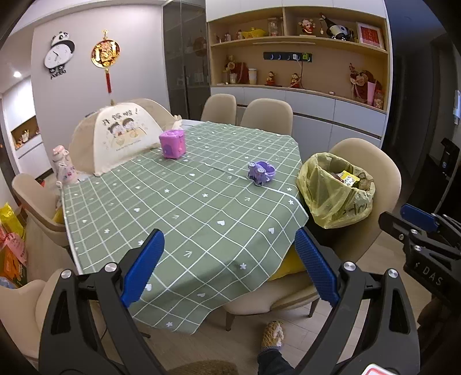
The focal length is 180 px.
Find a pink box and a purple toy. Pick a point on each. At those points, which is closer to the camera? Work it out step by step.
Pink box: at (172, 143), depth ≈ 59.2 cm
Purple toy: at (261, 172), depth ≈ 44.8 cm
Depths: 44.8 < 59.2
Answer: purple toy
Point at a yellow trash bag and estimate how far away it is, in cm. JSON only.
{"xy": [331, 199], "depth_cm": 38.8}
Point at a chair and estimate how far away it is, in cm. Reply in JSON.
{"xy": [372, 161], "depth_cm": 43.7}
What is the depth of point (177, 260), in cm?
29.2
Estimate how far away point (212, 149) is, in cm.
68.9
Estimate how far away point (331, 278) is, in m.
0.066
